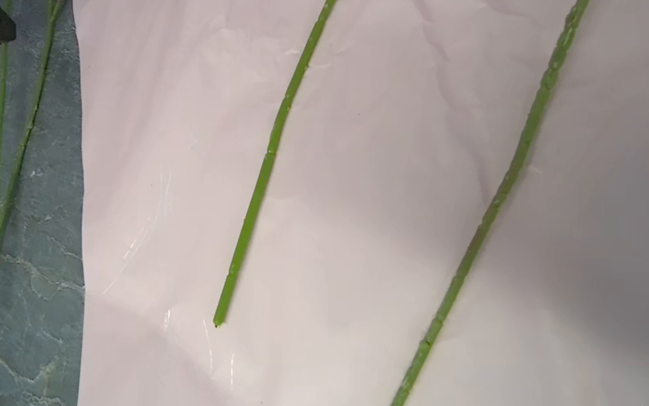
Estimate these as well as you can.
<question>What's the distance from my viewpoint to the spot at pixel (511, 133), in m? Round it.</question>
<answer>0.25 m</answer>
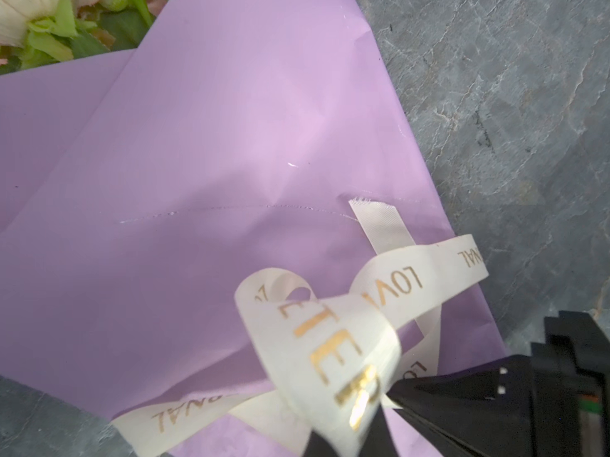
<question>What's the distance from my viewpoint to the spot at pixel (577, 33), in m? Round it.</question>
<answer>0.21 m</answer>
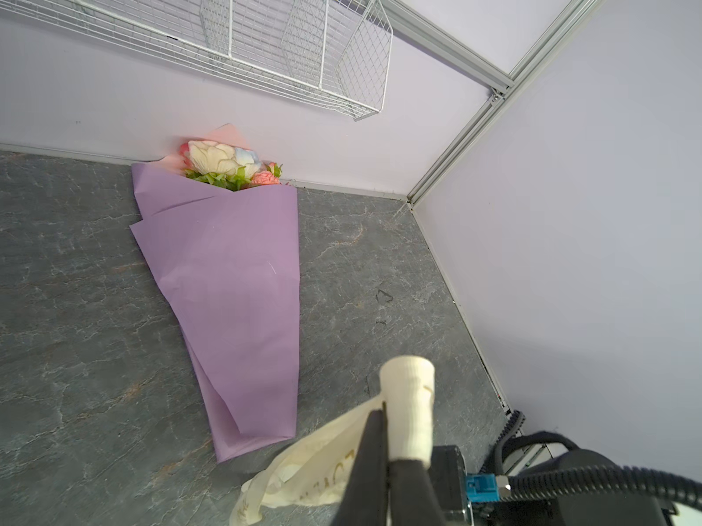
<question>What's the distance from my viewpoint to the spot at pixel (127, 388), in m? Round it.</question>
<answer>0.40 m</answer>
